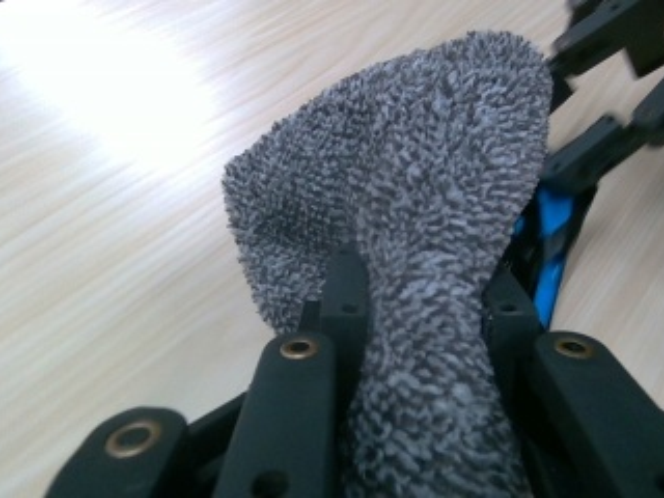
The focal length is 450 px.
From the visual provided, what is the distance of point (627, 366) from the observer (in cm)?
17.5

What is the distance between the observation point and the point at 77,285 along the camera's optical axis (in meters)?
0.211

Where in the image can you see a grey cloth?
(416,187)

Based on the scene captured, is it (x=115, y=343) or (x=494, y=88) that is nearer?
(x=494, y=88)

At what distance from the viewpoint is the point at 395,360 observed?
0.073 meters

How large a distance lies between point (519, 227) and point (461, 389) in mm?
135

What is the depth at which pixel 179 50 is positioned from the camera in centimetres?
31.7

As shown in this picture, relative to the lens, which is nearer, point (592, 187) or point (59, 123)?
point (592, 187)

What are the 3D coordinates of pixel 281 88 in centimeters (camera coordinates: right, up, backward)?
(-3.2, 10.2, -28.9)

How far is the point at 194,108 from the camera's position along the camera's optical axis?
0.280 m

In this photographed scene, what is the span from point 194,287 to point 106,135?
123mm

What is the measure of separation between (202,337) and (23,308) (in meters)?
0.081

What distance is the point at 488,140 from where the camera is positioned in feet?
0.272

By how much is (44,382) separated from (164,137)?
142 mm

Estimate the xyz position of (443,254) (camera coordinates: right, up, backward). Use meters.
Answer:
(0.020, -0.001, -0.080)

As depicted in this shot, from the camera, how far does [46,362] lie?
0.624ft

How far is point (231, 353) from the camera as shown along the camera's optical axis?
189 millimetres

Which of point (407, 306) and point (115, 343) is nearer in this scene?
point (407, 306)
